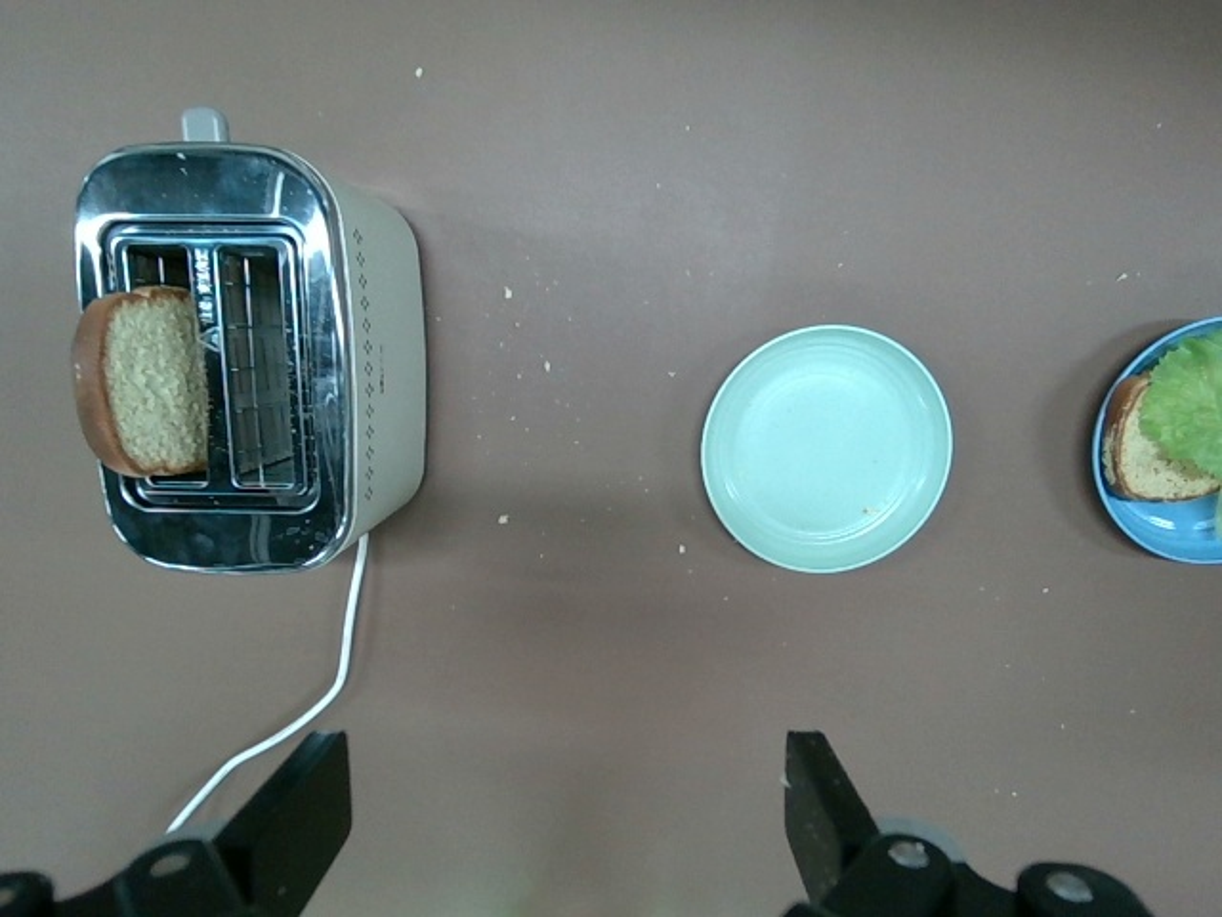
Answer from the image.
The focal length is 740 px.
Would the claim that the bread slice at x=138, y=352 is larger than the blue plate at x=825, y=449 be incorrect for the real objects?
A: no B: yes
B
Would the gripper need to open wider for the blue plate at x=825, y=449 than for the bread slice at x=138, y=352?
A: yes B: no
A
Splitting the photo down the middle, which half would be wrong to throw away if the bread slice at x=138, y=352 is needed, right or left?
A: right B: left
B
